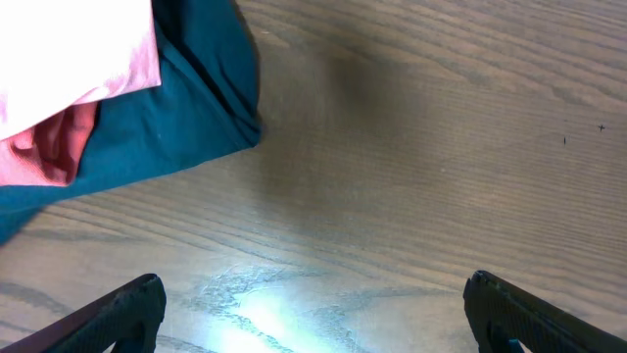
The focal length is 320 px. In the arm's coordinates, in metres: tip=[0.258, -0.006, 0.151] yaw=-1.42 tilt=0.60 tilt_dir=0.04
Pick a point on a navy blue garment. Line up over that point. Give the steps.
Navy blue garment: at (172, 126)
Going straight down, the gripper lands at: (298, 247)
Offset right in the image ≈ -0.088 m
Offset up in the image ≈ 0.083 m
Image right, in the arm's axes = (cos(yaw), sin(yaw)) = (cos(-1.42), sin(-1.42)) = (0.150, -0.989)
Image up, in the arm's axes = (-sin(yaw), cos(yaw)) = (0.989, 0.150)
Move = offset right * image right + offset up * image up = -0.088 * (0.150, -0.989) + 0.083 * (0.989, 0.150) = (0.069, 0.099) m
Goal = tip + move = (0.258, -0.006) + (0.069, 0.099) = (0.327, 0.093) m
Distance to move = sqrt(0.069^2 + 0.099^2) = 0.121 m
Already lined up (within 0.02 m)? 0.121 >= 0.02, so no
